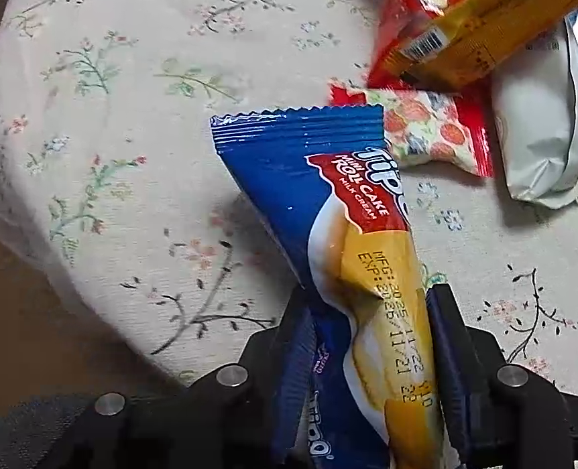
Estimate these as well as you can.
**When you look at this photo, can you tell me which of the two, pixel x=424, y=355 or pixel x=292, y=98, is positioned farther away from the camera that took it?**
pixel x=292, y=98

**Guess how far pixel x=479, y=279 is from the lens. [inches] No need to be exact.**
6 in

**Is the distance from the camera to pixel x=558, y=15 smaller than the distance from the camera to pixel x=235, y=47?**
yes

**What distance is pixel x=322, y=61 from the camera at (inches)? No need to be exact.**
8 in

